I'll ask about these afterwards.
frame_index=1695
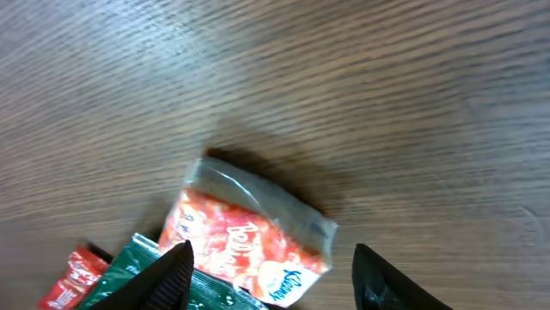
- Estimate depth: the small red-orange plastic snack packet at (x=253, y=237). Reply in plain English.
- From the viewpoint of this photo, the small red-orange plastic snack packet at (x=253, y=237) is 11.4 centimeters away.
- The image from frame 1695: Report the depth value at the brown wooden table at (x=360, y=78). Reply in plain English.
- The range from the camera to the brown wooden table at (x=360, y=78) is 9.6 centimeters.
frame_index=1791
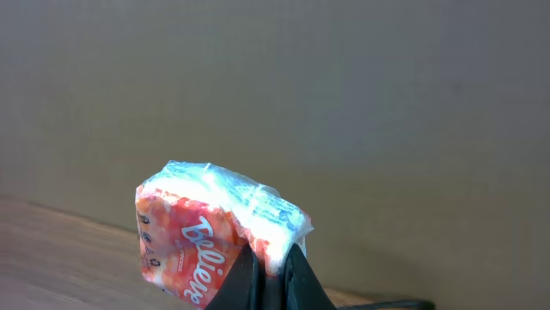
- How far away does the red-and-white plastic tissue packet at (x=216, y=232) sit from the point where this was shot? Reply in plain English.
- The photo places the red-and-white plastic tissue packet at (x=216, y=232) at a depth of 9.7 centimeters.
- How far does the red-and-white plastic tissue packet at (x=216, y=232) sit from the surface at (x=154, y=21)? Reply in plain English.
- In the real scene, the surface at (x=154, y=21) and the red-and-white plastic tissue packet at (x=216, y=232) are separated by 20.1 centimeters, point to point.
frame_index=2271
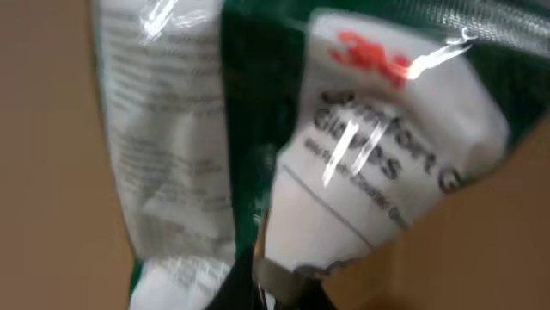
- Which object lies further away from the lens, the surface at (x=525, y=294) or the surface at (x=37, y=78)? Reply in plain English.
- Comparing the surface at (x=37, y=78) and the surface at (x=525, y=294), the more distant object is the surface at (x=525, y=294).
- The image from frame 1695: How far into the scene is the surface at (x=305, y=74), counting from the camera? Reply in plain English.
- The surface at (x=305, y=74) appears at a camera distance of 10.1 centimeters.
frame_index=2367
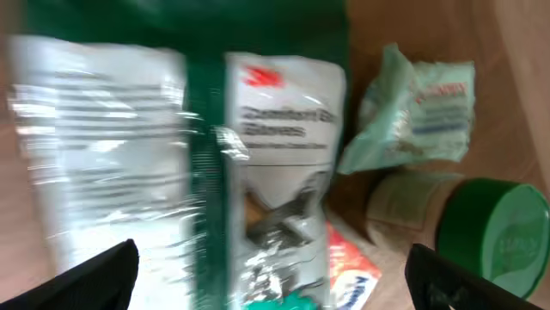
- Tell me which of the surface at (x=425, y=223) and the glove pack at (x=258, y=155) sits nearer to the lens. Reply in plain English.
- Between the surface at (x=425, y=223) and the glove pack at (x=258, y=155), the lens is nearest to the glove pack at (x=258, y=155).
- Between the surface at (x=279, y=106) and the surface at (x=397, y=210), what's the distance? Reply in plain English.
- Going straight from the surface at (x=279, y=106) to the surface at (x=397, y=210) covers 10.5 centimeters.
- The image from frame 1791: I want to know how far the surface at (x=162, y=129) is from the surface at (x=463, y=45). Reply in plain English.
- The direct distance between the surface at (x=162, y=129) and the surface at (x=463, y=45) works out to 24.8 centimeters.
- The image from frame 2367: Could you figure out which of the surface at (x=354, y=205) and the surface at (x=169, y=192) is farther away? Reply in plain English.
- As for the surface at (x=354, y=205) and the surface at (x=169, y=192), the farther away is the surface at (x=354, y=205).
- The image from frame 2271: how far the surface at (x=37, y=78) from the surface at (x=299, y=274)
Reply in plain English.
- A straight line from the surface at (x=37, y=78) to the surface at (x=299, y=274) would be 32.8 centimeters long.
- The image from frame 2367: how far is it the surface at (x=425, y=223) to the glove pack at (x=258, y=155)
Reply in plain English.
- Between the surface at (x=425, y=223) and the glove pack at (x=258, y=155), the distance is 10.2 centimeters.
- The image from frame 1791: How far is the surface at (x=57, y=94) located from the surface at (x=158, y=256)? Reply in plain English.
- The straight-line distance between the surface at (x=57, y=94) and the surface at (x=158, y=256) is 29.4 centimeters.
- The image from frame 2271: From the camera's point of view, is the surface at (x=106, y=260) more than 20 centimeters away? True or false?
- True
